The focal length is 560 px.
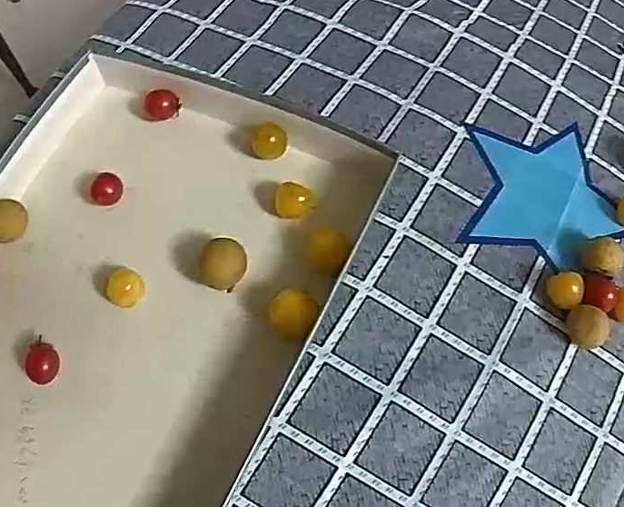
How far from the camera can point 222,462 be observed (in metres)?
0.26

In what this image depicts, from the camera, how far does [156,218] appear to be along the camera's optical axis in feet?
1.04

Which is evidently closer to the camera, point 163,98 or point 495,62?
point 163,98

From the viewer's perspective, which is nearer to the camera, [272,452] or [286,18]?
[272,452]

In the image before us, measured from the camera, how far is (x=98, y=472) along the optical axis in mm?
256

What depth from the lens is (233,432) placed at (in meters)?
0.27

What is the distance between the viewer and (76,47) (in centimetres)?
113.8

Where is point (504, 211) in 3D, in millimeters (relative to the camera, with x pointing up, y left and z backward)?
(30, -117, -330)

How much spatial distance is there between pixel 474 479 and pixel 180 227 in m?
0.21

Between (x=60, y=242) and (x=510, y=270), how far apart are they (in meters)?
0.27

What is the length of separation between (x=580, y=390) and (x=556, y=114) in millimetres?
196

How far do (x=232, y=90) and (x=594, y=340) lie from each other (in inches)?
9.84

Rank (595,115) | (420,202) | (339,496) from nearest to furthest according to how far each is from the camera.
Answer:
(339,496)
(420,202)
(595,115)

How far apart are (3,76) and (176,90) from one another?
103.9 centimetres

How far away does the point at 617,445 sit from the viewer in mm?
272

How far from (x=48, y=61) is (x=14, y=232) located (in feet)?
3.34

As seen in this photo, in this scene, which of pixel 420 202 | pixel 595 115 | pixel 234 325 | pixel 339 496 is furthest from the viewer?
pixel 595 115

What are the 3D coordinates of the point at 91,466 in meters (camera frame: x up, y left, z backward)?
(-0.106, 0.115, -0.257)

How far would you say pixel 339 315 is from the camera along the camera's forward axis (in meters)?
0.30

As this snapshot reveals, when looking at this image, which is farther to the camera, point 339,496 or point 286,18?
point 286,18

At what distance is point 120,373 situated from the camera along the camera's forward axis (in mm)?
278

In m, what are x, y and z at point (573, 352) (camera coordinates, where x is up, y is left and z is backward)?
(-0.050, -0.152, -0.295)

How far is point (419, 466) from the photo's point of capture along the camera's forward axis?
10.52 inches
